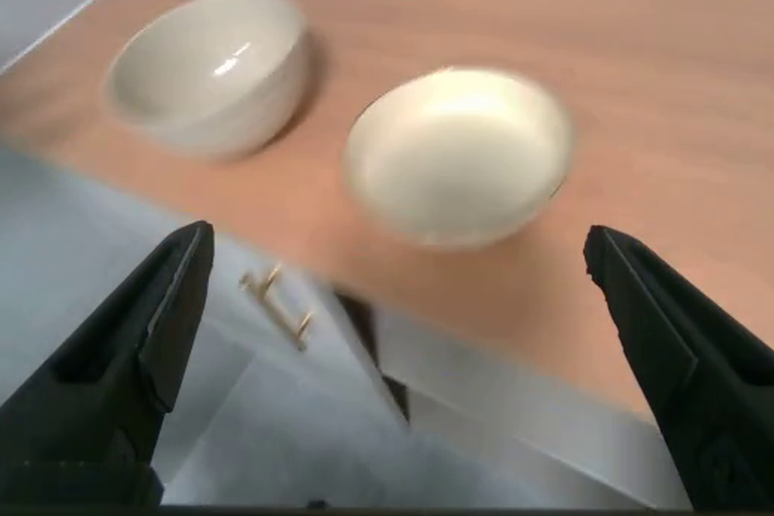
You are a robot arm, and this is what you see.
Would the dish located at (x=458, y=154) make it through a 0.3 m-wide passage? Yes
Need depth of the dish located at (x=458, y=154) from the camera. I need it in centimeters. From where the picture was taken, the dish located at (x=458, y=154) is about 32.5 cm away.
